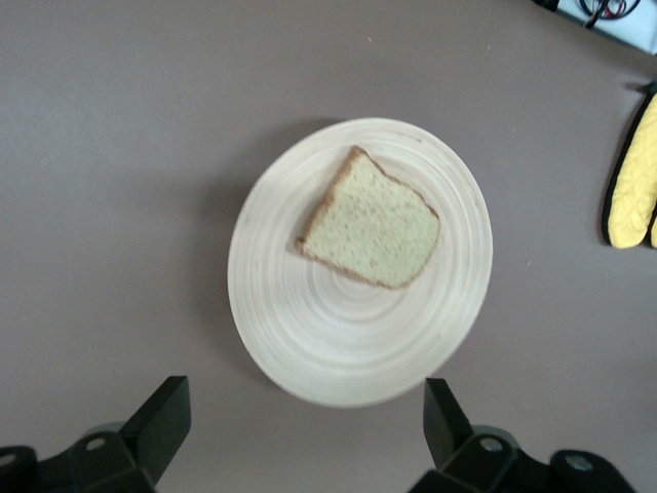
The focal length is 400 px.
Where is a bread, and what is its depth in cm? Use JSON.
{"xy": [373, 228], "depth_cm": 41.2}
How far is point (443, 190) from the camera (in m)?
0.435
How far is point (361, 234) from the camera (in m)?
0.410
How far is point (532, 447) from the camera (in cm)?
61.9
